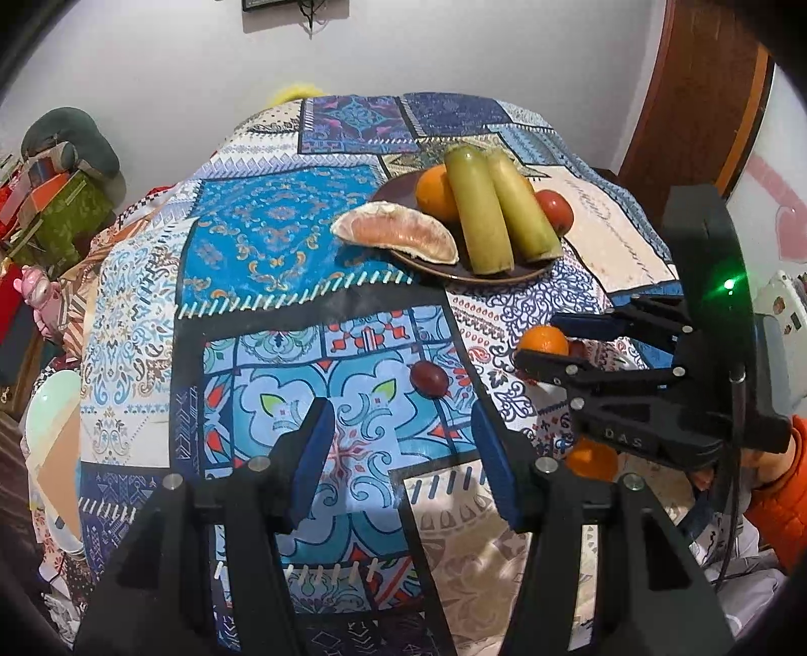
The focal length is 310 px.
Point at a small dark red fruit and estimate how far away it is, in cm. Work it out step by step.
Pixel: (427, 377)
Edges: (410, 370), (447, 389)
Size in the image = sqrt((447 - 410)^2 + (389 - 370)^2) = 42 px
Actual size: about 2.7 cm
Distance from the camera = focal length * actual size / size in the image = 310 * 2.7 / 42 = 19.9 cm
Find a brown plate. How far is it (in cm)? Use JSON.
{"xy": [399, 189], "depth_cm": 31.5}
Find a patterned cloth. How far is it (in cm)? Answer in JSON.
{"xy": [402, 531], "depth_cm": 13.9}
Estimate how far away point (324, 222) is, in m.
0.287
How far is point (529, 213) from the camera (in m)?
0.235
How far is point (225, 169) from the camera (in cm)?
35.6
